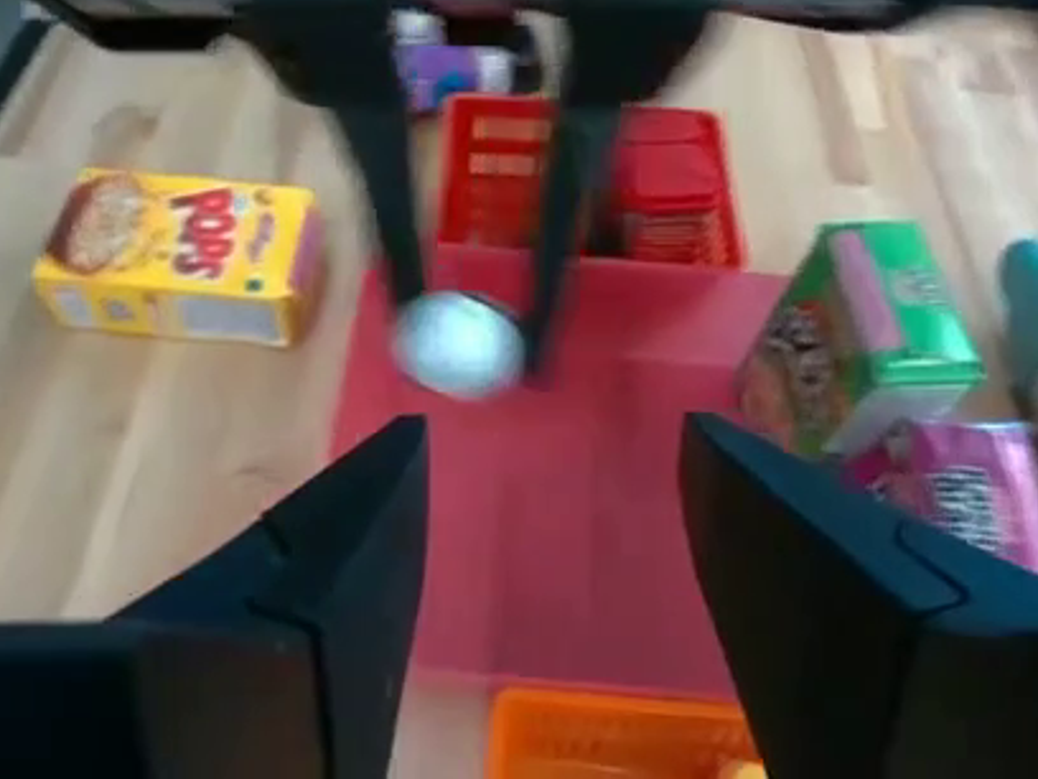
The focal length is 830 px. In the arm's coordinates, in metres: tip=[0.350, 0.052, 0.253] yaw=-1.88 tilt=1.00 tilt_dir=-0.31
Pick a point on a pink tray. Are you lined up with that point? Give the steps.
Pink tray: pixel (563, 599)
Where the gripper would land if lowered straight down: (522, 749)
Error right in the image ≈ 0.020 m
Error up in the image ≈ 0.064 m
Image right, in the arm's axes = (cos(yaw), sin(yaw)) = (cos(-1.88), sin(-1.88)) = (-0.304, -0.953)
Image up, in the arm's axes = (-sin(yaw), cos(yaw)) = (0.953, -0.304)
Move = error right × image right + error up × image up = 0.020 × (-0.304, -0.953) + 0.064 × (0.953, -0.304) = (0.055, -0.039) m
Goal = tip + move = (0.350, 0.052) + (0.055, -0.039) = (0.405, 0.013) m
Length of the move = √(0.055² + (-0.039)²) = 0.067 m
Lined up (within 0.02 m)? 0.067 ≥ 0.02, so no
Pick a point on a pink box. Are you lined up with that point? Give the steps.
Pink box: pixel (947, 469)
Where the gripper would land if lowered straight down: (522, 749)
Error right in the image ≈ 0.135 m
Error up in the image ≈ 0.067 m
Image right, in the arm's axes = (cos(yaw), sin(yaw)) = (cos(-1.88), sin(-1.88)) = (-0.304, -0.953)
Image up, in the arm's axes = (-sin(yaw), cos(yaw)) = (0.953, -0.304)
Move = error right × image right + error up × image up = 0.135 × (-0.304, -0.953) + 0.067 × (0.953, -0.304) = (0.023, -0.149) m
Goal = tip + move = (0.350, 0.052) + (0.023, -0.149) = (0.373, -0.097) m
Length of the move = √(0.023² + (-0.149)²) = 0.151 m
Lined up (within 0.02 m)? 0.151 ≥ 0.02, so no
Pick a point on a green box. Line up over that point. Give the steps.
Green box: pixel (863, 362)
Where the gripper would land if lowered straight down: (522, 749)
Error right in the image ≈ 0.124 m
Error up in the image ≈ 0.114 m
Image right, in the arm's axes = (cos(yaw), sin(yaw)) = (cos(-1.88), sin(-1.88)) = (-0.304, -0.953)
Image up, in the arm's axes = (-sin(yaw), cos(yaw)) = (0.953, -0.304)
Move = error right × image right + error up × image up = 0.124 × (-0.304, -0.953) + 0.114 × (0.953, -0.304) = (0.071, -0.153) m
Goal = tip + move = (0.350, 0.052) + (0.071, -0.153) = (0.421, -0.101) m
Length of the move = √(0.071² + (-0.153)²) = 0.169 m
Lined up already (within 0.02 m)? 0.169 ≥ 0.02, so no
